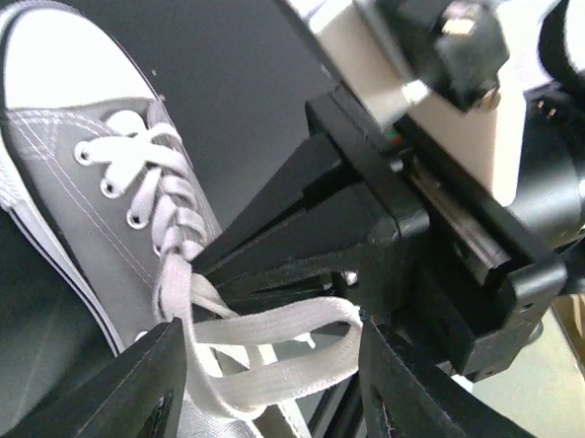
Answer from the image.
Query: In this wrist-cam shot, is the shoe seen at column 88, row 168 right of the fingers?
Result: No
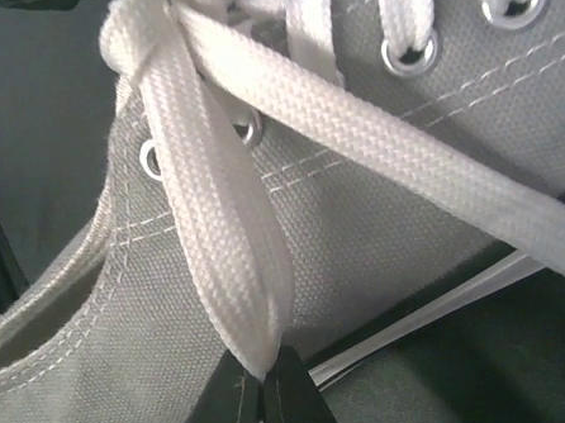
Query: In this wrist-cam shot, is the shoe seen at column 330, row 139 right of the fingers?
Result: Yes
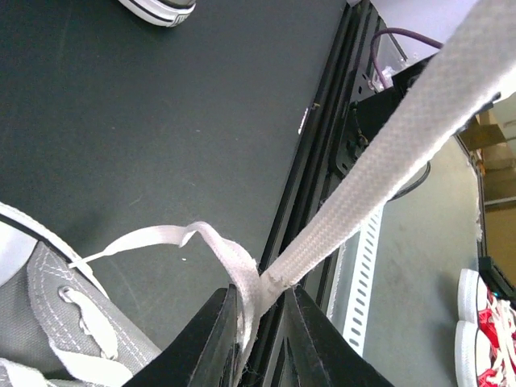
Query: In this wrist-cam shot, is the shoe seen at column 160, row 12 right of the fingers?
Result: No
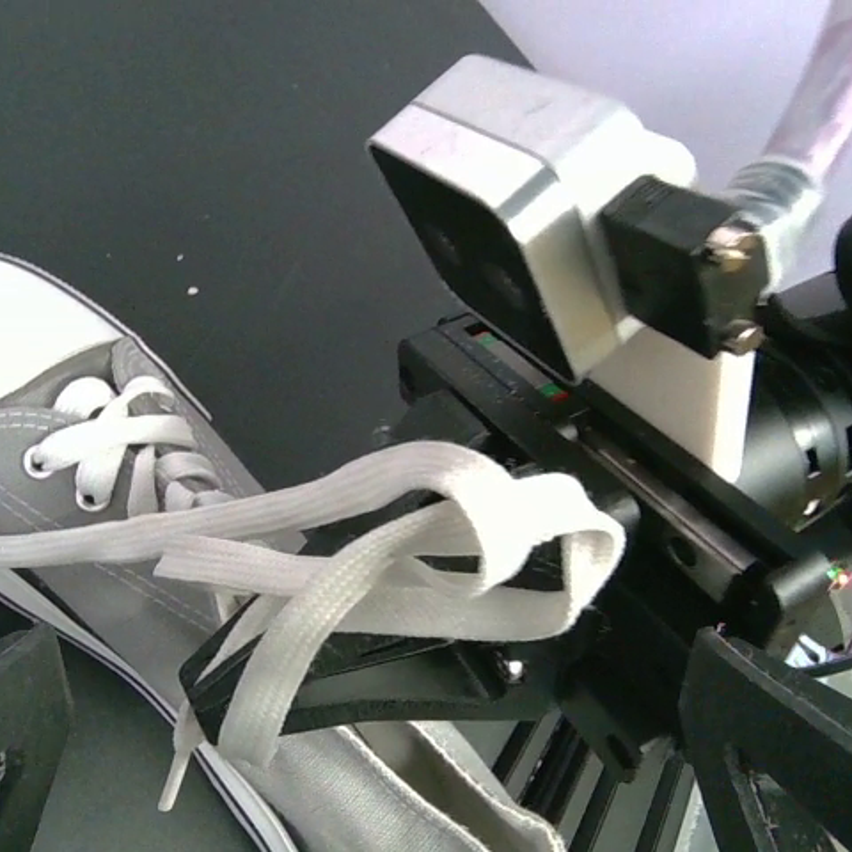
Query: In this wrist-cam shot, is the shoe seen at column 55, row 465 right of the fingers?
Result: No
